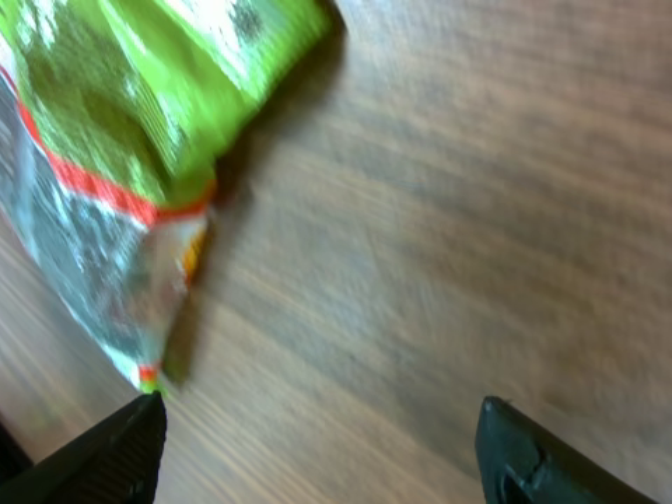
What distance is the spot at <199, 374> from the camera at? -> 0.181m or so.
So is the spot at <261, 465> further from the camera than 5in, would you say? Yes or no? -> yes
